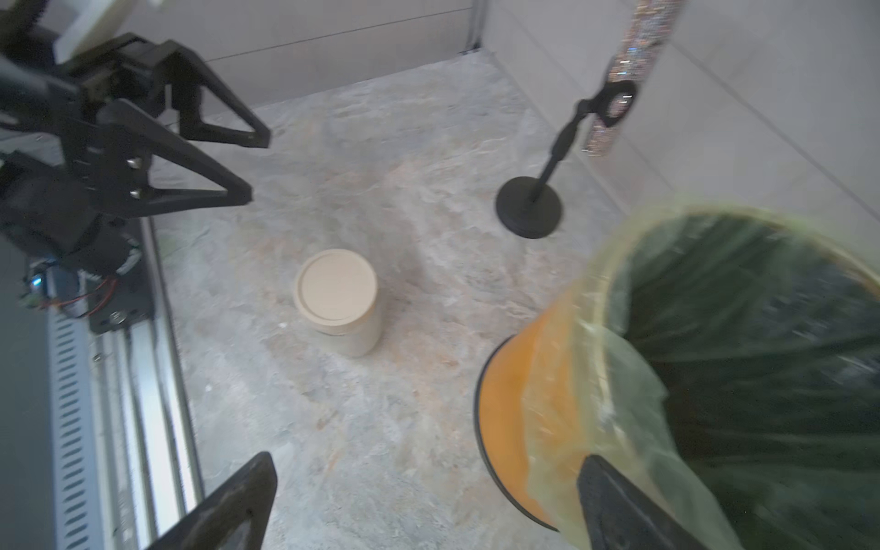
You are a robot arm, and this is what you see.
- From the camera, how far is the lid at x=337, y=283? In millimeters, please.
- Close to 313 mm.
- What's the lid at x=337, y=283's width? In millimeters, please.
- Somewhere near 79 mm.
